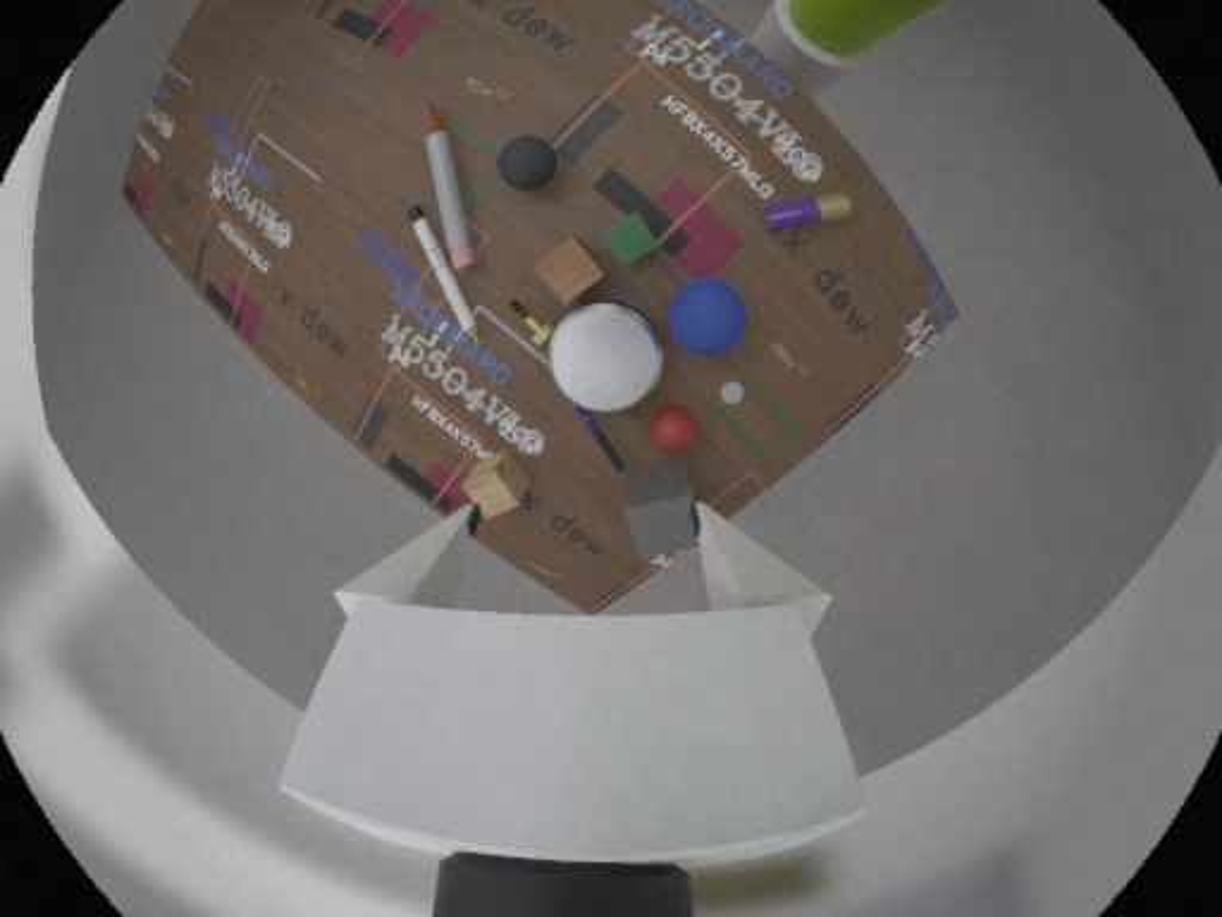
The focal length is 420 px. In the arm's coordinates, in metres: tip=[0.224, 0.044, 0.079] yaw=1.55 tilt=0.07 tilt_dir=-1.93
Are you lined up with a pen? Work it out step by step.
Pen: pixel (600, 438)
Where the gripper would land: (609, 381)
Offset right in the image ≈ -0.010 m
Offset up in the image ≈ -0.061 m
Image right, in the arm's axes = (cos(yaw), sin(yaw)) = (cos(1.55), sin(1.55)) = (0.021, 1.000)
Image up, in the arm's axes = (-sin(yaw), cos(yaw)) = (-1.000, 0.021)
Move = offset right × image right + offset up × image up = -0.010 × (0.021, 1.000) + (-0.061) × (-1.000, 0.021) = (0.061, -0.011) m
Goal = tip + move = (0.224, 0.044) + (0.061, -0.011) = (0.285, 0.033) m
Length of the move = √(0.061² + (-0.011)²) = 0.062 m
Lined up (within 0.02 m)? 0.062 ≥ 0.02, so no
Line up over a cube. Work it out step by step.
Cube: pixel (659, 509)
Where the gripper would land: (609, 381)
Offset right in the image ≈ 0.042 m
Offset up in the image ≈ -0.100 m
Image right, in the arm's axes = (cos(yaw), sin(yaw)) = (cos(1.55), sin(1.55)) = (0.021, 1.000)
Image up, in the arm's axes = (-sin(yaw), cos(yaw)) = (-1.000, 0.021)
Move = offset right × image right + offset up × image up = 0.042 × (0.021, 1.000) + (-0.100) × (-1.000, 0.021) = (0.101, 0.040) m
Goal = tip + move = (0.224, 0.044) + (0.101, 0.040) = (0.325, 0.084) m
Length of the move = √(0.101² + 0.040²) = 0.109 m
Already lined up (within 0.02 m)? 0.109 ≥ 0.02, so no
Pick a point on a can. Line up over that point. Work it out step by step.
Can: pixel (605, 357)
Where the gripper would land: (609, 381)
Offset right in the image ≈ -0.003 m
Offset up in the image ≈ 0.019 m
Image right, in the arm's axes = (cos(yaw), sin(yaw)) = (cos(1.55), sin(1.55)) = (0.021, 1.000)
Image up, in the arm's axes = (-sin(yaw), cos(yaw)) = (-1.000, 0.021)
Move = offset right × image right + offset up × image up = -0.003 × (0.021, 1.000) + 0.019 × (-1.000, 0.021) = (-0.019, -0.003) m
Goal = tip + move = (0.224, 0.044) + (-0.019, -0.003) = (0.205, 0.041) m
Length of the move = √((-0.019)² + (-0.003)²) = 0.019 m
Already lined up (within 0.02 m)? 0.019 < 0.02, so yes
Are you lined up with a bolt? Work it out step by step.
Bolt: pixel (533, 323)
Where the gripper would land: (609, 381)
Offset right in the image ≈ -0.061 m
Offset up in the image ≈ 0.040 m
Image right, in the arm's axes = (cos(yaw), sin(yaw)) = (cos(1.55), sin(1.55)) = (0.021, 1.000)
Image up, in the arm's axes = (-sin(yaw), cos(yaw)) = (-1.000, 0.021)
Move = offset right × image right + offset up × image up = -0.061 × (0.021, 1.000) + 0.040 × (-1.000, 0.021) = (-0.041, -0.060) m
Goal = tip + move = (0.224, 0.044) + (-0.041, -0.060) = (0.183, -0.016) m
Length of the move = √((-0.041)² + (-0.060)²) = 0.073 m
Lined up (within 0.02 m)? 0.073 ≥ 0.02, so no
